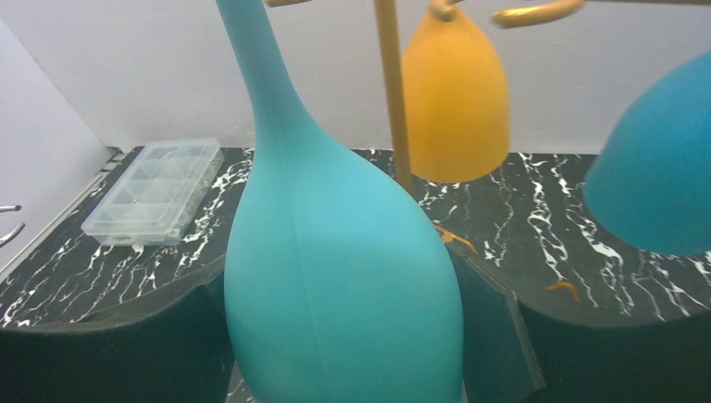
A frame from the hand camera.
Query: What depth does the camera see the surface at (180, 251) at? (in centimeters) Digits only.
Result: 50.0
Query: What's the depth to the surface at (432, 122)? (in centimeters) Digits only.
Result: 23.6
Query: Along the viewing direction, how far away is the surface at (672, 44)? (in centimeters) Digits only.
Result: 41.2
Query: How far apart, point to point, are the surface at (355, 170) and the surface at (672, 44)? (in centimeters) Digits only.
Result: 51.7
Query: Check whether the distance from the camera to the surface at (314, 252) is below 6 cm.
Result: no
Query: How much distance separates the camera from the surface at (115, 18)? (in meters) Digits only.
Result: 0.535
